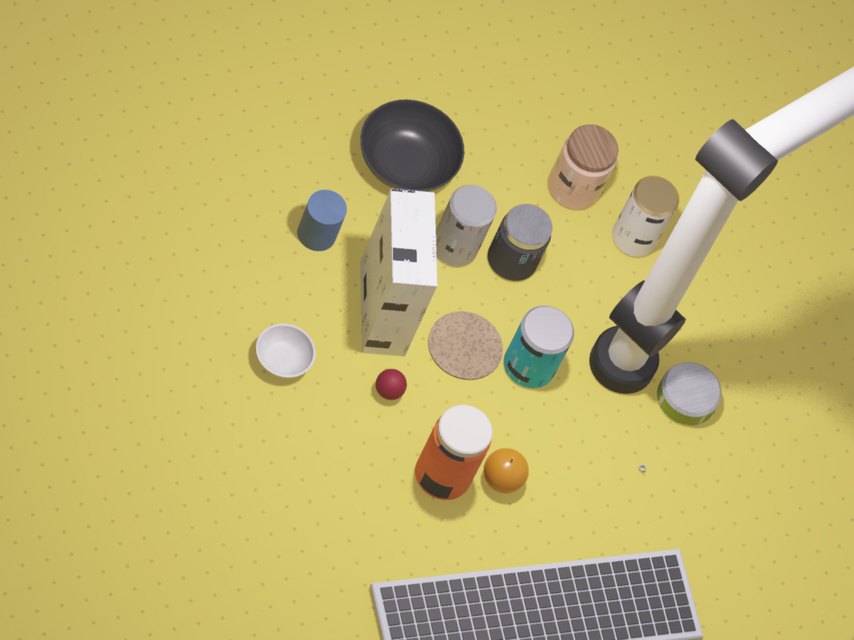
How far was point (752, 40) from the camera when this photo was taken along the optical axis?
18.475 feet

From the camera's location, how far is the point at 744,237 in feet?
17.93

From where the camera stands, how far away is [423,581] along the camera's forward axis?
5078 mm

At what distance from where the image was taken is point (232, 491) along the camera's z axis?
509.5 cm

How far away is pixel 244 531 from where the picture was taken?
5.07 meters

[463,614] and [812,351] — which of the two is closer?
[463,614]

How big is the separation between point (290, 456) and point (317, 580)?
7.21 inches

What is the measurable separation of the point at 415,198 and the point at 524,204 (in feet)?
0.69

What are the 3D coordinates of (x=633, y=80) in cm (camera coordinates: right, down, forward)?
(29.8, -34.6, 555.2)

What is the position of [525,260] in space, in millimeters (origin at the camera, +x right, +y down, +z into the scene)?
(135, -82, 5290)

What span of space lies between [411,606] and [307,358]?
1.252 ft

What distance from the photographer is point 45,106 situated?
17.436 ft

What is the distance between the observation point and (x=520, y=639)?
506.5 centimetres

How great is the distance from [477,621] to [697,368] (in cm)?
51.0

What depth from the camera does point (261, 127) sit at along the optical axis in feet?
17.63

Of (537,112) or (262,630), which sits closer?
(262,630)
